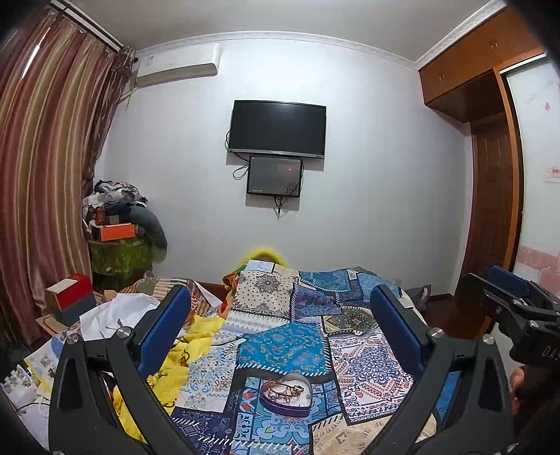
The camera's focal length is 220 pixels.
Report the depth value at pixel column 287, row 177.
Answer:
1.56 meters
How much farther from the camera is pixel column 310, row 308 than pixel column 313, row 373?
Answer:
0.43 meters
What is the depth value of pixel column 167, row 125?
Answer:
1.56 meters
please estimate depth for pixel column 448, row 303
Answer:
1.72 meters
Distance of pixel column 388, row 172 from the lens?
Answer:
1.64 meters
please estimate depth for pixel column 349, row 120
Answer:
1.58 meters
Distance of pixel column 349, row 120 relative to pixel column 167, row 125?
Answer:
1.57 meters
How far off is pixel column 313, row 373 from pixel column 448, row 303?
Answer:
2.27 meters
